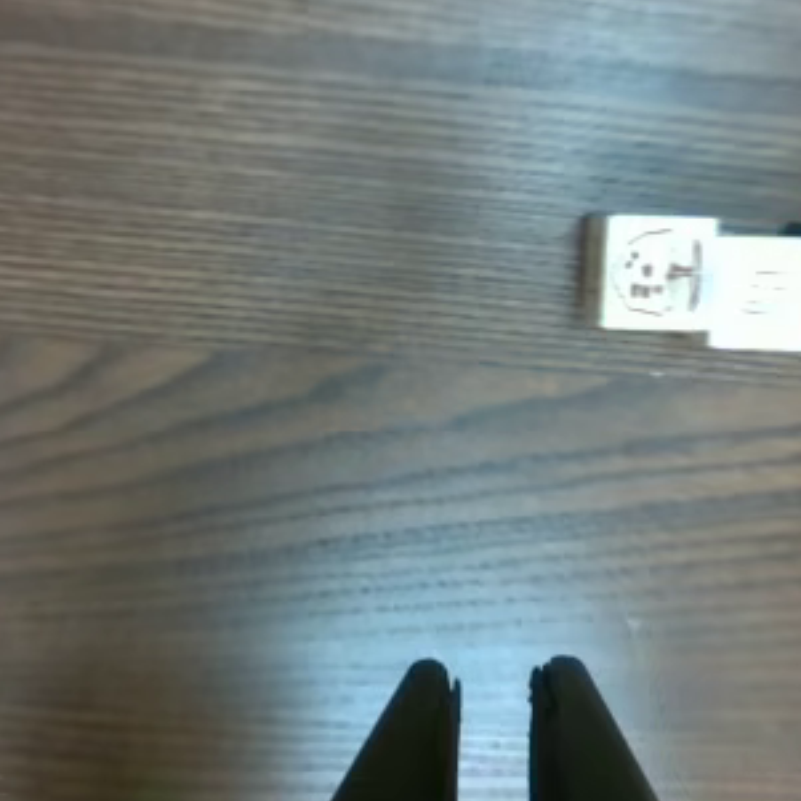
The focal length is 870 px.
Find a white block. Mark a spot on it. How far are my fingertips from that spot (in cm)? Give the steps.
Where the fingertips would meet: pixel (475, 706), depth ≈ 9.5 cm
White block: pixel (647, 254), depth ≈ 22.7 cm
Ahead = object depth - fingertip depth = 22.7 - 9.5 = 13.2 cm
Right of the fingertips ≈ 4.4 cm
Down from the fingertips ≈ -7.2 cm
Straight-line distance = √(ahead² + right² + down²) = √(13.2² + 4.4² + (-7.2)²) = 15.7 cm
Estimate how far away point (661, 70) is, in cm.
24.6
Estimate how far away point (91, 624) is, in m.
0.27
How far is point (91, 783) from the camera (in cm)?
28.7
